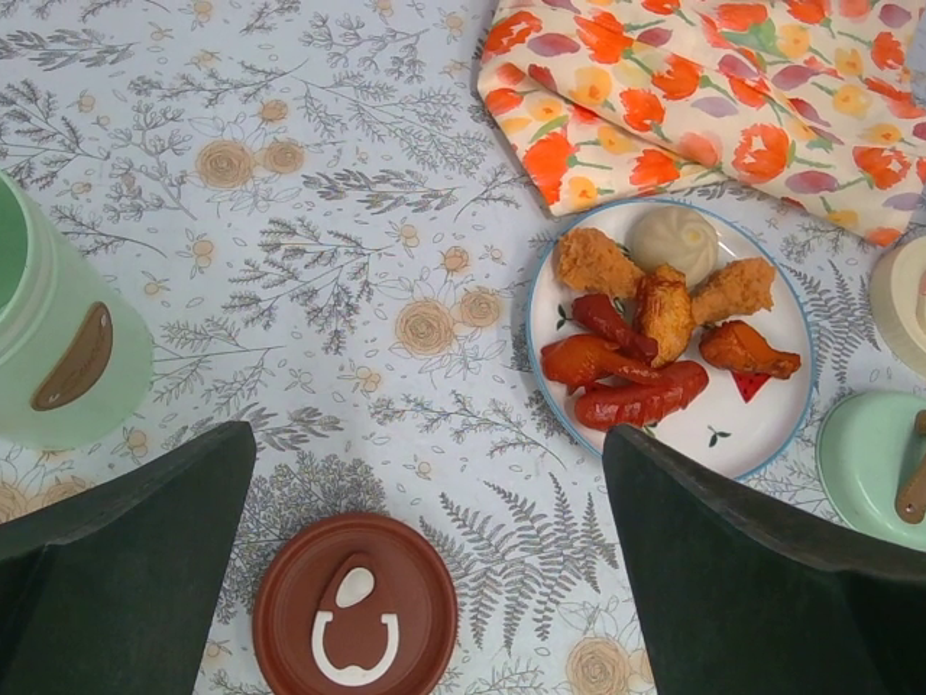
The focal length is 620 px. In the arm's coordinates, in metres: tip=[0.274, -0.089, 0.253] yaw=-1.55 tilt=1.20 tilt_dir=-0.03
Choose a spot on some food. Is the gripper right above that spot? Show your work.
Food: at (595, 268)
Spot straight below the gripper: (382, 512)
Error right in the picture ≈ 0.132 m
Error up in the picture ≈ 0.152 m
Picture right, in the arm's axes = (cos(yaw), sin(yaw)) = (cos(-1.55), sin(-1.55)) = (0.021, -1.000)
Picture up, in the arm's axes = (-sin(yaw), cos(yaw)) = (1.000, 0.021)
Move = error right * picture right + error up * picture up = 0.132 * (0.021, -1.000) + 0.152 * (1.000, 0.021) = (0.155, -0.129) m
New position = tip + move = (0.274, -0.089) + (0.155, -0.129) = (0.429, -0.218) m
Length of the move = sqrt(0.155^2 + (-0.129)^2) = 0.202 m
Lined up (within 0.02 m)? 0.202 >= 0.02, so no
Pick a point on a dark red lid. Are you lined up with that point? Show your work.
Dark red lid: at (356, 597)
Spot straight below the gripper: (382, 512)
Error right in the picture ≈ -0.014 m
Error up in the picture ≈ -0.048 m
Picture right, in the arm's axes = (cos(yaw), sin(yaw)) = (cos(-1.55), sin(-1.55)) = (0.021, -1.000)
Picture up, in the arm's axes = (-sin(yaw), cos(yaw)) = (1.000, 0.021)
Move = error right * picture right + error up * picture up = -0.014 * (0.021, -1.000) + (-0.048) * (1.000, 0.021) = (-0.048, 0.013) m
New position = tip + move = (0.274, -0.089) + (-0.048, 0.013) = (0.226, -0.076) m
Length of the move = sqrt((-0.048)^2 + 0.013^2) = 0.050 m
Lined up (within 0.02 m)? 0.050 >= 0.02, so no
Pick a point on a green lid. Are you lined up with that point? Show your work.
Green lid: at (871, 449)
Spot straight below the gripper: (382, 512)
Error right in the picture ≈ 0.323 m
Error up in the picture ≈ 0.041 m
Picture right, in the arm's axes = (cos(yaw), sin(yaw)) = (cos(-1.55), sin(-1.55)) = (0.021, -1.000)
Picture up, in the arm's axes = (-sin(yaw), cos(yaw)) = (1.000, 0.021)
Move = error right * picture right + error up * picture up = 0.323 * (0.021, -1.000) + 0.041 * (1.000, 0.021) = (0.048, -0.322) m
New position = tip + move = (0.274, -0.089) + (0.048, -0.322) = (0.322, -0.411) m
Length of the move = sqrt(0.048^2 + (-0.322)^2) = 0.326 m
Lined up (within 0.02 m)? 0.326 >= 0.02, so no
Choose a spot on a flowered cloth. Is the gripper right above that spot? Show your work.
Flowered cloth: at (654, 94)
Spot straight below the gripper: (382, 512)
Error right in the picture ≈ 0.189 m
Error up in the picture ≈ 0.297 m
Picture right, in the arm's axes = (cos(yaw), sin(yaw)) = (cos(-1.55), sin(-1.55)) = (0.021, -1.000)
Picture up, in the arm's axes = (-sin(yaw), cos(yaw)) = (1.000, 0.021)
Move = error right * picture right + error up * picture up = 0.189 * (0.021, -1.000) + 0.297 * (1.000, 0.021) = (0.301, -0.183) m
New position = tip + move = (0.274, -0.089) + (0.301, -0.183) = (0.575, -0.272) m
Length of the move = sqrt(0.301^2 + (-0.183)^2) = 0.352 m
Lined up (within 0.02 m)? 0.352 >= 0.02, so no
